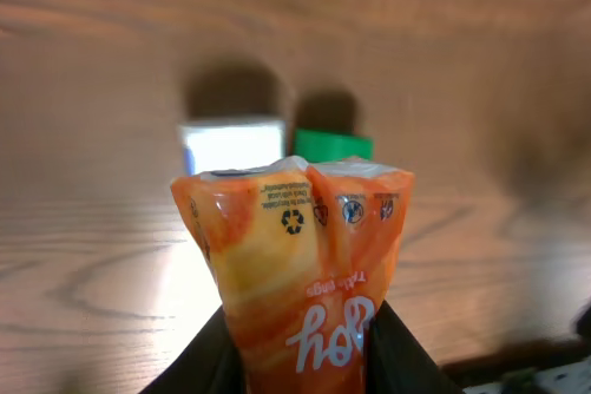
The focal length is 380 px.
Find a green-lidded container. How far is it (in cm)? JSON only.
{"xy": [321, 146], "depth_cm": 29.5}
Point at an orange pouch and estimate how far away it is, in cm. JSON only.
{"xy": [295, 222], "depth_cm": 6.9}
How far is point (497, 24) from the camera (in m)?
0.370
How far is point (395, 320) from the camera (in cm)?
7.8
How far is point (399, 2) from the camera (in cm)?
34.4
